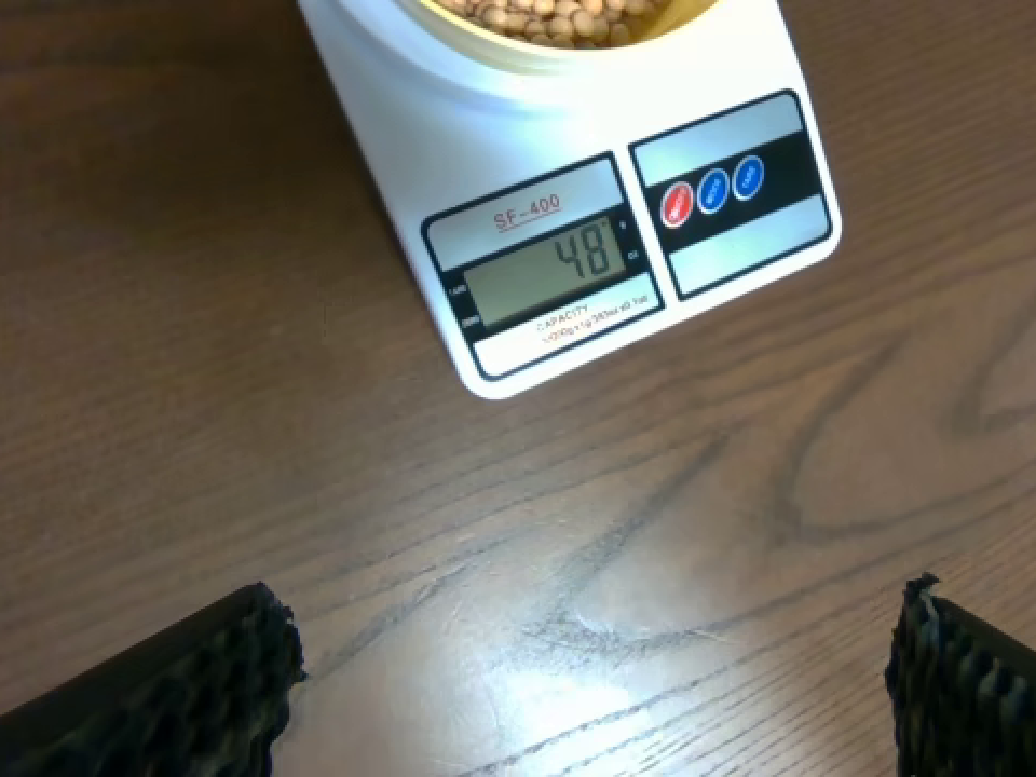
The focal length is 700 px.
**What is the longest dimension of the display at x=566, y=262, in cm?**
5.1

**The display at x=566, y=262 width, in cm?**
1.9

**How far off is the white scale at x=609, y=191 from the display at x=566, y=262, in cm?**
2.8

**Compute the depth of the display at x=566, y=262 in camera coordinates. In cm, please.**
23.0

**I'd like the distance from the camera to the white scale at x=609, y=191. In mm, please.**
231

